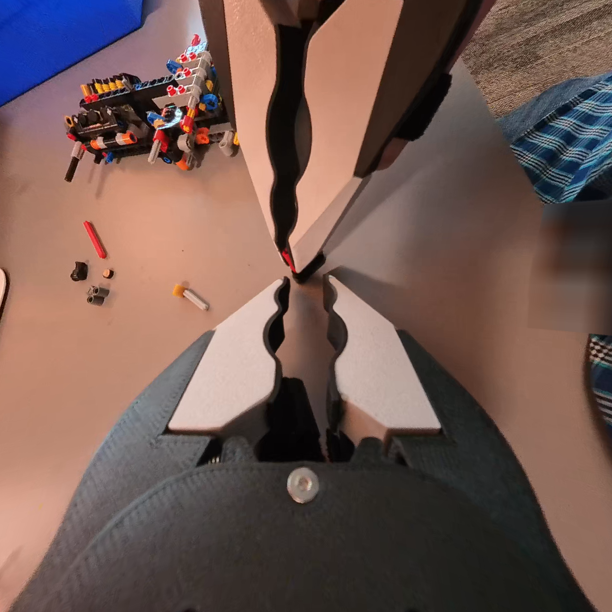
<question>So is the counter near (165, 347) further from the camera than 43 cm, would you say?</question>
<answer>no</answer>
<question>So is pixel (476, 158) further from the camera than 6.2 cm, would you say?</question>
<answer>yes</answer>
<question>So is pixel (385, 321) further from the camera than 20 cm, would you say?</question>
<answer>no</answer>
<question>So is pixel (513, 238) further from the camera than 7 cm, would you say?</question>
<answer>yes</answer>
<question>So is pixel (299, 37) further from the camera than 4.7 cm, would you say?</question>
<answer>yes</answer>
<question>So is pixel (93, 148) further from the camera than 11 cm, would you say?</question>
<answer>yes</answer>
